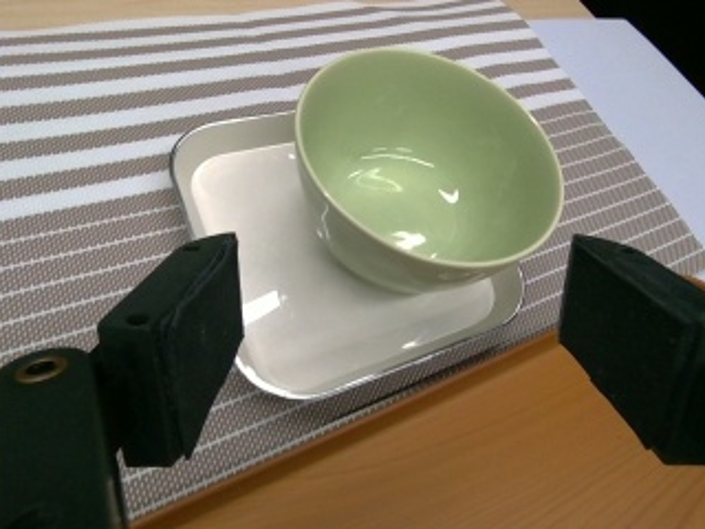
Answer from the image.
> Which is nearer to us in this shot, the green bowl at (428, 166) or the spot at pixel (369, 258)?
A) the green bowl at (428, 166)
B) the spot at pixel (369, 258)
B
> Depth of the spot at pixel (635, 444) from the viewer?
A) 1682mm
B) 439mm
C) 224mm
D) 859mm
C
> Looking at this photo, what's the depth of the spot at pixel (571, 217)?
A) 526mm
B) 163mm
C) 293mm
C
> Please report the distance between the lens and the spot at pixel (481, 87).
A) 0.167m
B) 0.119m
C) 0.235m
C
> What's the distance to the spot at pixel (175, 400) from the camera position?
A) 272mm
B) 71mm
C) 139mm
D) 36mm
B
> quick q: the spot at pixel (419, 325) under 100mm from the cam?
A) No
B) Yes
A
